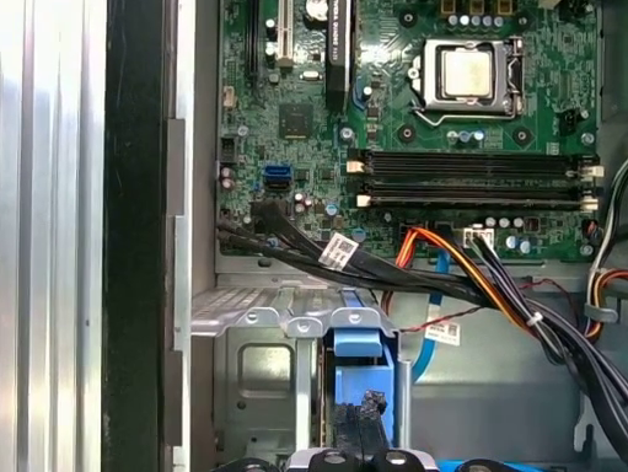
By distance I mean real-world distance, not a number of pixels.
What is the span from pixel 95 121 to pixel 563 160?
30.9 centimetres

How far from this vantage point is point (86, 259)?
0.33m

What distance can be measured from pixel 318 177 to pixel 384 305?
0.318 ft

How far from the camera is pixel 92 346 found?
329 millimetres

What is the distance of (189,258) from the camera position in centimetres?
16.3

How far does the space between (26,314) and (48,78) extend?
160 mm

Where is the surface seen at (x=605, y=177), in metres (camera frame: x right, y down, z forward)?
(0.195, -0.039, 0.319)

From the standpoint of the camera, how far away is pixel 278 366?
1.074 feet

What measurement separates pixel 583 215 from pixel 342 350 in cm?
22.7

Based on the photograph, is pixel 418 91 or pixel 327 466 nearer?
pixel 327 466

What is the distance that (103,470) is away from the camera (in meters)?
0.15

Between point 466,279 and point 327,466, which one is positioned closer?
point 327,466

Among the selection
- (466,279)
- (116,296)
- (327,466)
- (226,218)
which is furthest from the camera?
(226,218)

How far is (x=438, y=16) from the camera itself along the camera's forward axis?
1.022ft

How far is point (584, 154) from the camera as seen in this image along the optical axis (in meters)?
0.30

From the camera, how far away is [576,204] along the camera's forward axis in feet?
0.98

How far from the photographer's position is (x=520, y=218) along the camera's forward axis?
1.005ft

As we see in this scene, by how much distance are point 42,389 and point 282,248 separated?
0.20 metres

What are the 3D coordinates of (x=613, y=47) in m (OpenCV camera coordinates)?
(0.197, -0.124, 0.312)

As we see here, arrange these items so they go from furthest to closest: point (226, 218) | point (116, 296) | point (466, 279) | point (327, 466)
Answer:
point (226, 218)
point (466, 279)
point (116, 296)
point (327, 466)

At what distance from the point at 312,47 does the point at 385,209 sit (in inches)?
4.47

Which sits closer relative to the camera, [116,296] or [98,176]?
[116,296]

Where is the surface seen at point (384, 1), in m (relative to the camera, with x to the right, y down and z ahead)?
(0.046, -0.152, 0.314)
